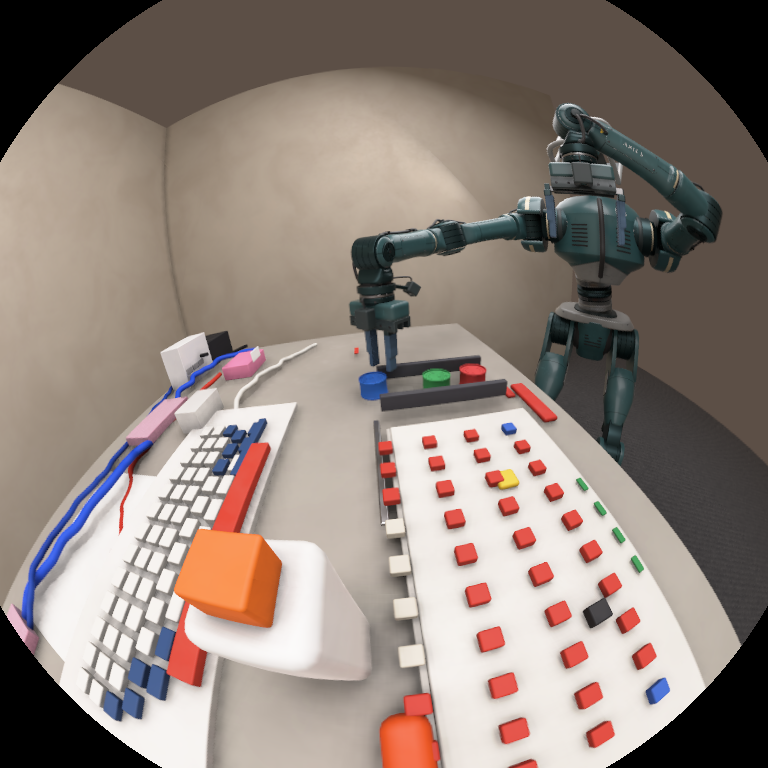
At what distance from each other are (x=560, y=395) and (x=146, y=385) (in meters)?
2.87

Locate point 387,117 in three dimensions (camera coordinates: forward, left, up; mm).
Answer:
(1072, -22, 1658)

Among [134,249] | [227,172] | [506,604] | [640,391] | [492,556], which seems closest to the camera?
[506,604]

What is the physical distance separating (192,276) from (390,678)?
6.870ft

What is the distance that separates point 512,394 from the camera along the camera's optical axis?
452 millimetres

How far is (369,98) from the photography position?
0.99 m

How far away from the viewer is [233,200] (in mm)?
1232

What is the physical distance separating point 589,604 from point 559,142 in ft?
2.96

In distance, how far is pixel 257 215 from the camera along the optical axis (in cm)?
130.5

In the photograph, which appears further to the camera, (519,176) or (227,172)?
(519,176)

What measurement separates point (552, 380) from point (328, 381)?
2.329ft

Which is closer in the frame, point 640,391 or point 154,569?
point 154,569

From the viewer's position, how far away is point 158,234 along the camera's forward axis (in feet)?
3.77

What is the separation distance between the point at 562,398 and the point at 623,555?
196.6 centimetres

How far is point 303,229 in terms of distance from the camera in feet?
4.54

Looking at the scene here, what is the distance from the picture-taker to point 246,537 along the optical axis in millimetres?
72

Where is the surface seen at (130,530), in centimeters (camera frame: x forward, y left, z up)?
(20.4, 34.3, -19.8)

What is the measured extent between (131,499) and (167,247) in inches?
74.74

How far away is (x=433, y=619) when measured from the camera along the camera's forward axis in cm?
14.7

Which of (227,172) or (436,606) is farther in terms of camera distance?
(227,172)

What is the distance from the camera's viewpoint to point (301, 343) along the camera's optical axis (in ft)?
3.00

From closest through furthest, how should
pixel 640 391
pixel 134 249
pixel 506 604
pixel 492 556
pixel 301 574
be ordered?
pixel 301 574 < pixel 506 604 < pixel 492 556 < pixel 134 249 < pixel 640 391

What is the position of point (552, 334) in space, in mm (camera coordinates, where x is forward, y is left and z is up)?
(821, -607, 178)
